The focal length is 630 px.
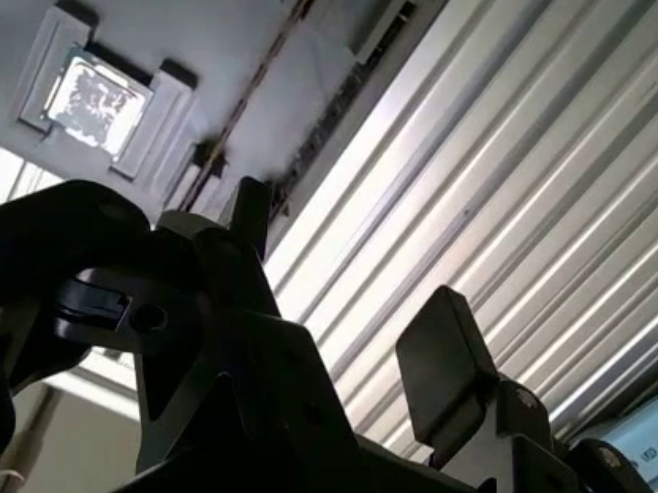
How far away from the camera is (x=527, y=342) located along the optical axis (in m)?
0.37

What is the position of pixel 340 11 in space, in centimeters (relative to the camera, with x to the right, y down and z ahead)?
(0.5, -10.0, 27.4)

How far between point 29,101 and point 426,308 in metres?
0.21

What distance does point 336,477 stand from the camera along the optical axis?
6.9 cm

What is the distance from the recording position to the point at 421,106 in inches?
11.83

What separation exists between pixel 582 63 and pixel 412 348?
0.21 metres

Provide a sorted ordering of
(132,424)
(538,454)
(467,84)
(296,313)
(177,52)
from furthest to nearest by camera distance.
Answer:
(132,424) → (296,313) → (467,84) → (177,52) → (538,454)

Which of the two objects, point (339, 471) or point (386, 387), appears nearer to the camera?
point (339, 471)

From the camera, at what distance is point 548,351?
374 mm

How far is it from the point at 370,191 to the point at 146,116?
0.11 metres

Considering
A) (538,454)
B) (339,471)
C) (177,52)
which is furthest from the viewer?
(177,52)

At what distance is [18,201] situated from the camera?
0.10m

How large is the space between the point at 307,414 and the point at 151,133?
0.23m

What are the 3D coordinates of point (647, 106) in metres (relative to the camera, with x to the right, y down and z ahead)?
(0.154, -0.067, 0.308)

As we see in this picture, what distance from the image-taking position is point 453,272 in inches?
13.52

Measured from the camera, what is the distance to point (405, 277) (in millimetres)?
343

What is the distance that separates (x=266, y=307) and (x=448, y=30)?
0.729 feet

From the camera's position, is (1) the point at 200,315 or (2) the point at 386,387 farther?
(2) the point at 386,387

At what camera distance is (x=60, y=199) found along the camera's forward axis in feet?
0.33

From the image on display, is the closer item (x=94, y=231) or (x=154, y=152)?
(x=94, y=231)

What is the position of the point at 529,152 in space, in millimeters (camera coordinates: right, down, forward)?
(99, -46, 315)

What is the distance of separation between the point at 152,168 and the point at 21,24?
7.9cm

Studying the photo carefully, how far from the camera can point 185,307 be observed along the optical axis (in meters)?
0.10
